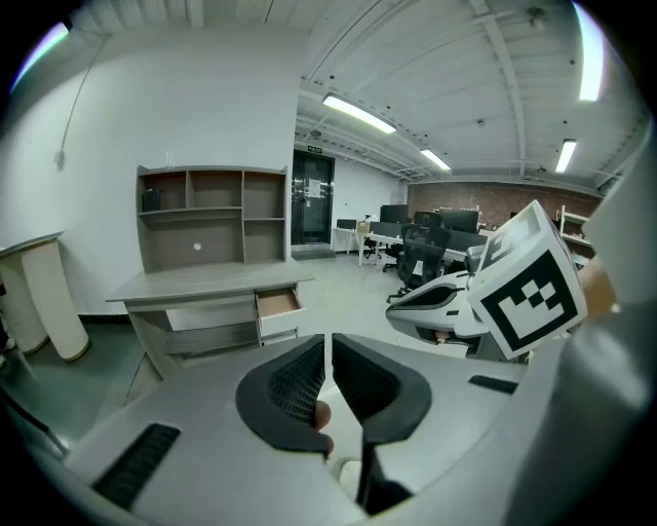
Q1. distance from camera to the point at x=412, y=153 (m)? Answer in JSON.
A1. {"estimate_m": 3.270}

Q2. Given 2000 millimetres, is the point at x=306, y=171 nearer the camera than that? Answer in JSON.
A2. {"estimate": false}

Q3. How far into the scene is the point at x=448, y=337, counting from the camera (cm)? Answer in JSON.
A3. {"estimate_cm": 12.3}

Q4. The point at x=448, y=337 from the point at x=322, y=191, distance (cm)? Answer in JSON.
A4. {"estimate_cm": 439.1}

